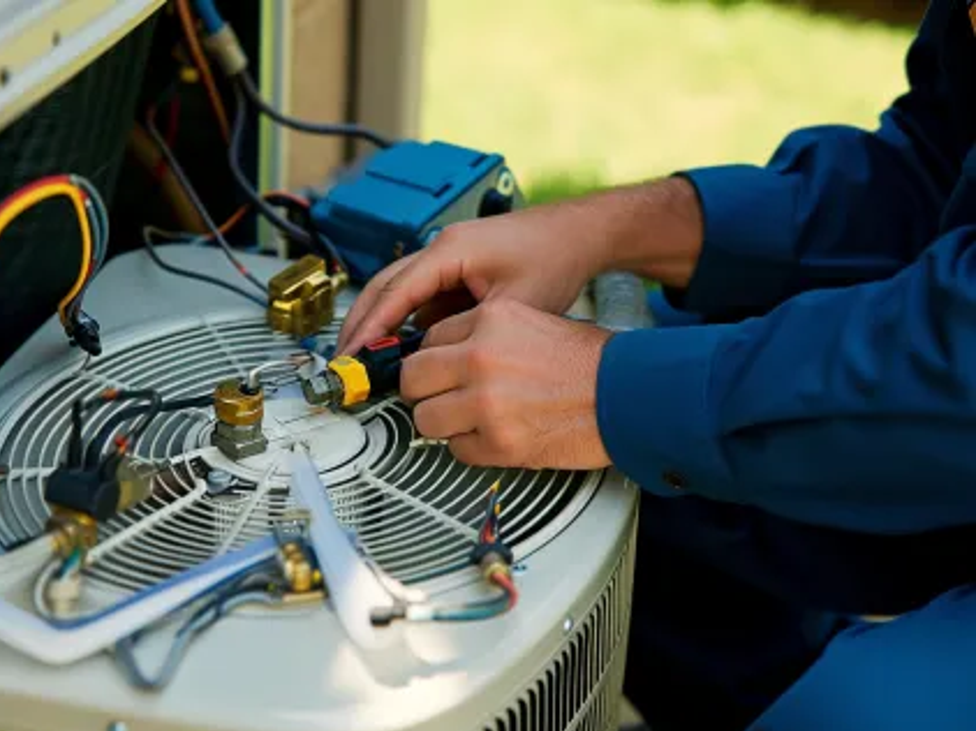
Question: Depth estimate for the black wire @ x=197, y=200, please. (in metres)
Answer: 1.92m

Question: Checking: how far is the jacket cuff @ x=662, y=410 from my camera right now, in metres?
Answer: 1.53m

Question: What's the spatial distance between the black wire @ x=197, y=200 and the jacket cuff @ x=662, y=410, in metres?
Answer: 0.54m

Question: please estimate depth for the point at x=459, y=336
(in metres)
Answer: 1.60m

Question: The point at x=387, y=380 — depth, in metres?
Answer: 1.62m

Question: Estimate how far from the lens the point at x=681, y=475 is. (in metres)
Answer: 1.55m

